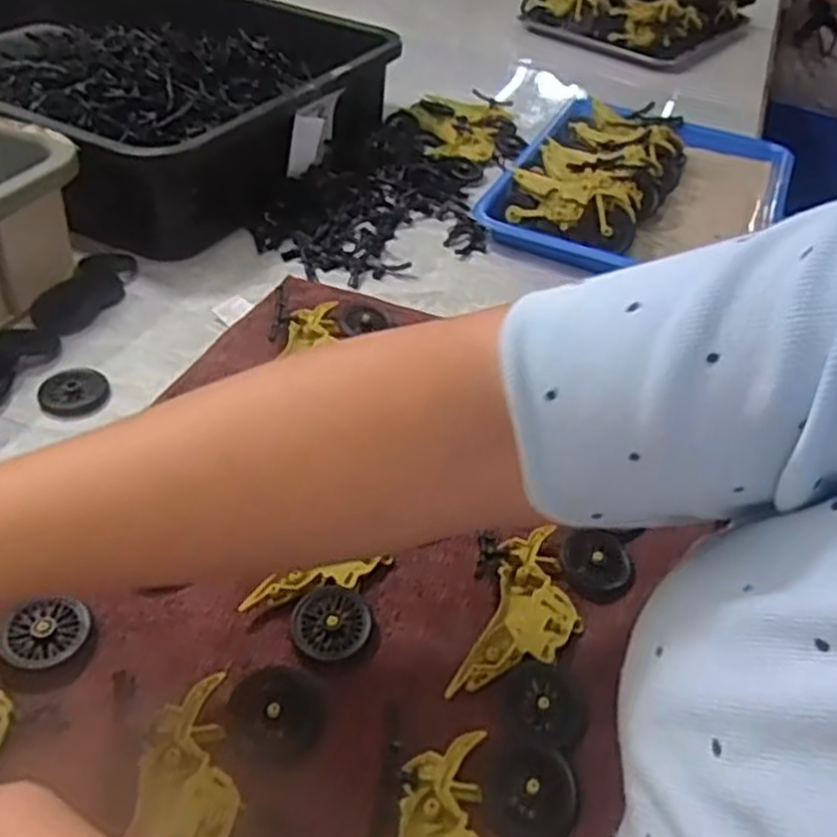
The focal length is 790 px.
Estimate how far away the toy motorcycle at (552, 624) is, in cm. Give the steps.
Edge pixels: (445, 698), (626, 538)
True size ≈ 11.6 cm
Apparent size = √((626 - 445)² + (698 - 538)²) = 242 px
Depth = focal length · true size / apparent size = 790 · 11.6 / 242 = 37.9 cm
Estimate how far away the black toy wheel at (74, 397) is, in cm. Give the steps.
Edge pixels: (36, 394), (111, 394)
True size ≈ 4.5 cm
Apparent size = 111 - 36 = 75 px
Depth = focal length · true size / apparent size = 790 · 4.5 / 75 = 47.4 cm
